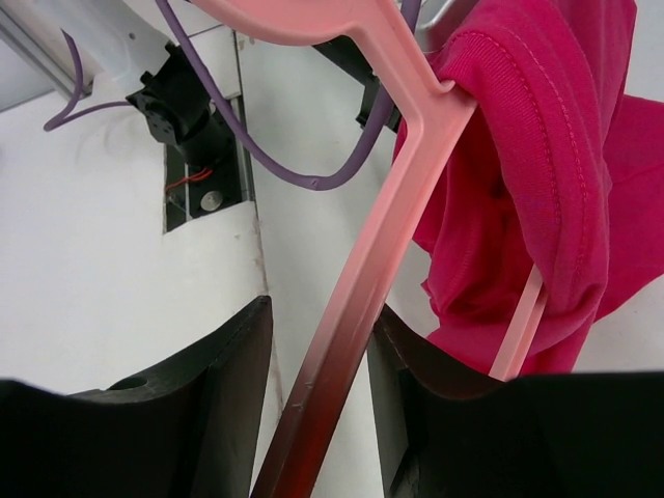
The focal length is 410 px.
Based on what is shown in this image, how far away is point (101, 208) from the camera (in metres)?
0.58

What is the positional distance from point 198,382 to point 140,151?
24.64 inches

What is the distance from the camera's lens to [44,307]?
52.8cm

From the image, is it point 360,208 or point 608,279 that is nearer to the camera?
point 608,279

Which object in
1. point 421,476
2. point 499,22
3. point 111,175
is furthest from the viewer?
point 111,175

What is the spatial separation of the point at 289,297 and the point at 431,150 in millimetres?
326

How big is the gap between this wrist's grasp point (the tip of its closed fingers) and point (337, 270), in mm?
282

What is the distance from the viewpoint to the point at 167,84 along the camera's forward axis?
17.00 inches

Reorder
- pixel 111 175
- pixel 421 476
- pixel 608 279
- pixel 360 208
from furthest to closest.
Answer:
pixel 111 175 > pixel 360 208 > pixel 608 279 > pixel 421 476

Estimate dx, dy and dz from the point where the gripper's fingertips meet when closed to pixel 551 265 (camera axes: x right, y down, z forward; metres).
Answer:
(0.088, -0.014, 0.005)

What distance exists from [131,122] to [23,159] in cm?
21.7

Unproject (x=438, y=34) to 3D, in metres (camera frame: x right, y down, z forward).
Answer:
(0.046, -0.095, 0.178)

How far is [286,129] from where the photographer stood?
0.55m

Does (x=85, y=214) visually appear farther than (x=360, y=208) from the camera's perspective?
Yes

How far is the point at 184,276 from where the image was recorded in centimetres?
48.3

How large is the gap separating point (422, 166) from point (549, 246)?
62mm

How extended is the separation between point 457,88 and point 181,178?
500 mm

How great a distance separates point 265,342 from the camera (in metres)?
0.13

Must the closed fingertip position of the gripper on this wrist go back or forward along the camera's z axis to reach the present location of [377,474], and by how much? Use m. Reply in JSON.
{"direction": "forward", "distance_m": 0.187}

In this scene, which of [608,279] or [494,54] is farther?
[608,279]

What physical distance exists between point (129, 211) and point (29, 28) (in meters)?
0.37

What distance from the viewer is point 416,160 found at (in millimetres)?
123

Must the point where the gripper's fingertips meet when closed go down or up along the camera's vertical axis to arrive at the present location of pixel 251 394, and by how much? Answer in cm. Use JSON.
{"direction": "down", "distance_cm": 1.9}

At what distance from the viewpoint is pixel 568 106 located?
0.406 feet

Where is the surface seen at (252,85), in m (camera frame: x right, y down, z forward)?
(-0.122, -0.249, 0.612)

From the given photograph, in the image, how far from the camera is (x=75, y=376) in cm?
46.4

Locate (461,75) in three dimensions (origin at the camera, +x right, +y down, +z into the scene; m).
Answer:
(0.039, -0.055, 0.126)
